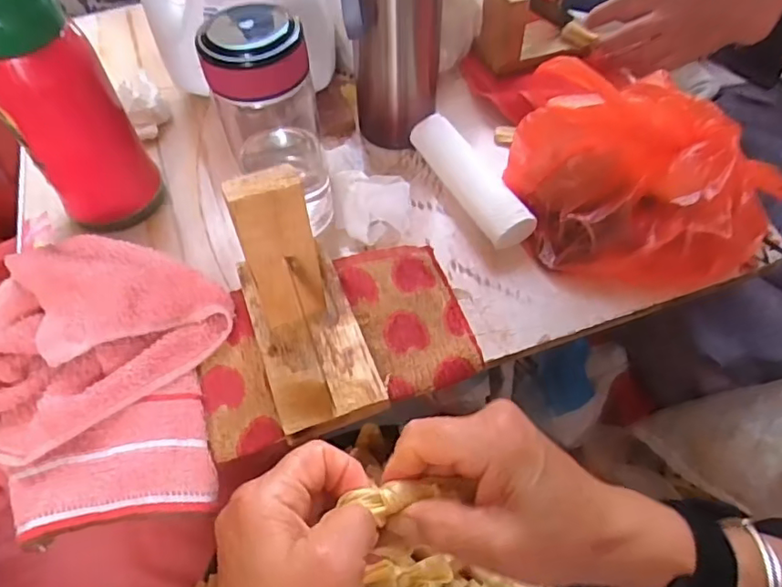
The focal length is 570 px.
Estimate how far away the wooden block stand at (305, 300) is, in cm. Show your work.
Endpoints: (267, 168), (339, 420)
True span ≈ 16.6 cm
Span in the image = √((339 − 267)² + (420 − 168)²) = 262 px
Distance from the camera = focal length × true span / span in the image = 570 × 16.6 / 262 = 36.1 cm
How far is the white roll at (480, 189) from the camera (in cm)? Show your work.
Endpoints: (420, 121), (523, 240)
True span ≈ 13.6 cm
Span in the image = √((523 − 420)² + (240 − 121)²) = 157 px
Distance from the camera = focal length × true span / span in the image = 570 × 13.6 / 157 = 49.4 cm
